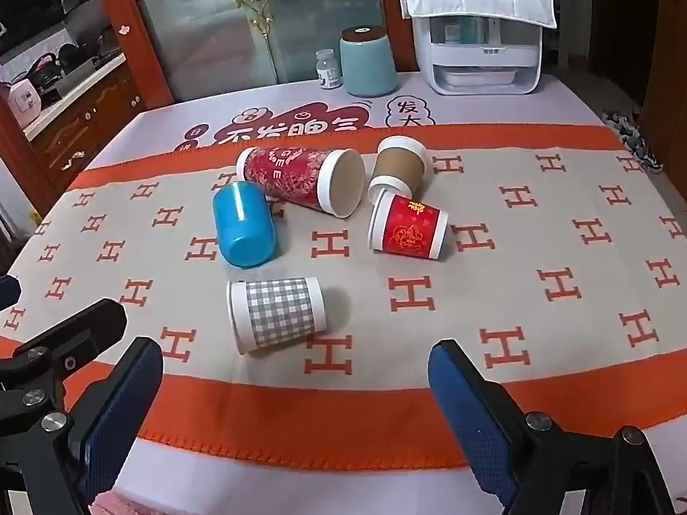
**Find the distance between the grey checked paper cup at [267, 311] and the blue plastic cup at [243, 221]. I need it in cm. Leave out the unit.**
14.0

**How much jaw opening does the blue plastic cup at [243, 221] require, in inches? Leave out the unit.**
2.7

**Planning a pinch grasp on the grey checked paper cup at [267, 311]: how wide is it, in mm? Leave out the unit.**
60

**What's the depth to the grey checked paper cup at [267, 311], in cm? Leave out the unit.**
33.3

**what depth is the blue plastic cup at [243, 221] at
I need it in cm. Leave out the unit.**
43.5

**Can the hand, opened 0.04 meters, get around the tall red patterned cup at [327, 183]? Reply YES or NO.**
NO

